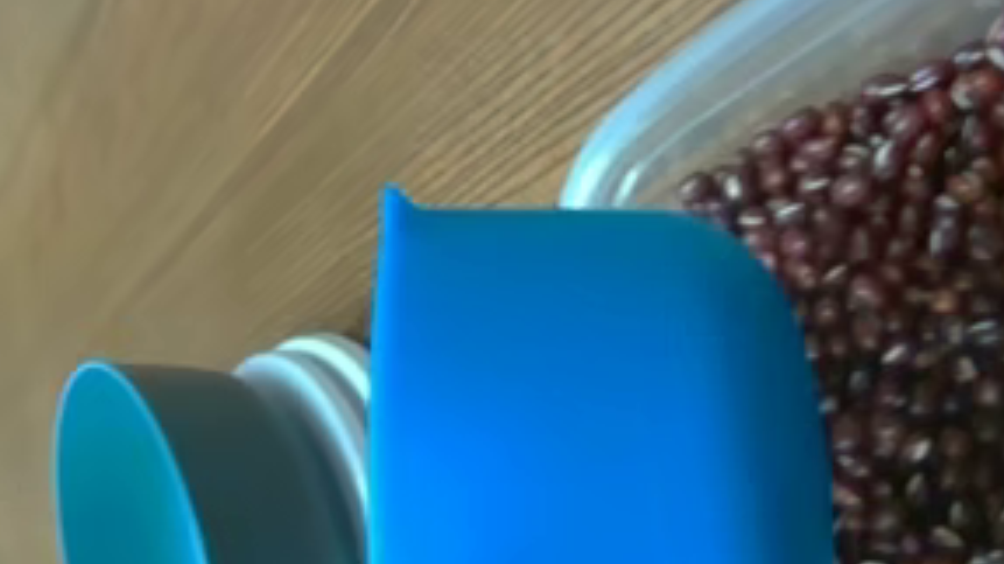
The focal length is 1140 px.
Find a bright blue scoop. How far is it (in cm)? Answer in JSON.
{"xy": [603, 474], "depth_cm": 10.7}
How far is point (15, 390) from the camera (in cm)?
91.0
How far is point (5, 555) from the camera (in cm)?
102.9
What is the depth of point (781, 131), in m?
0.218
